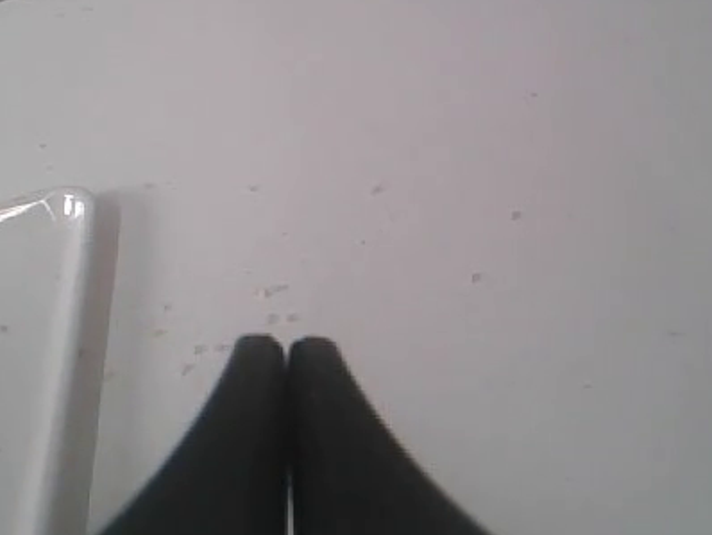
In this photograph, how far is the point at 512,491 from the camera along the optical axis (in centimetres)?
28.9

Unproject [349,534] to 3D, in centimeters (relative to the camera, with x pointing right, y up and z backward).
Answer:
(-0.1, -2.1, -7.3)

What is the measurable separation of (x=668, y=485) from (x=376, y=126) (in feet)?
0.740

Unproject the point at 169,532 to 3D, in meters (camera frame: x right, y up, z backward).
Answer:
(-0.015, -0.020, -0.071)

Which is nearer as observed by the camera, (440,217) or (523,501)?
(523,501)

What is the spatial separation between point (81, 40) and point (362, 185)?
11.91 inches

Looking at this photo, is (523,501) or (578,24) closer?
(523,501)

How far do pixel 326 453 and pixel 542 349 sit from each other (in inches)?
9.78

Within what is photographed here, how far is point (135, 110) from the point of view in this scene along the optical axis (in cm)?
51.4

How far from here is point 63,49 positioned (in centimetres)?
60.1

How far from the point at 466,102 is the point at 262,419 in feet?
1.205

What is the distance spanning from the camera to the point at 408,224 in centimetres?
38.5

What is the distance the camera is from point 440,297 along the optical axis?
35.2 centimetres

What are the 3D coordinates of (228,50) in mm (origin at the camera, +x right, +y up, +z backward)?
(-80, 136, -540)

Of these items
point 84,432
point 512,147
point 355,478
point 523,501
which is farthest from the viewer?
point 512,147

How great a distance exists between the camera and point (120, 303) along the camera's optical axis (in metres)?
0.392

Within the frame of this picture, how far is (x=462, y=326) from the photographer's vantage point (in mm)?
339

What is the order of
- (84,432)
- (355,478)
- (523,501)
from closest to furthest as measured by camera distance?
(355,478)
(523,501)
(84,432)

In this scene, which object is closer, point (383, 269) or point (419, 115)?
point (383, 269)

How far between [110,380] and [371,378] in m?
0.109

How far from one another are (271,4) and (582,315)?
33.7 centimetres

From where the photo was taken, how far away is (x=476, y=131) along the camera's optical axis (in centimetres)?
42.0

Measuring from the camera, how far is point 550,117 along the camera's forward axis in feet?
1.361
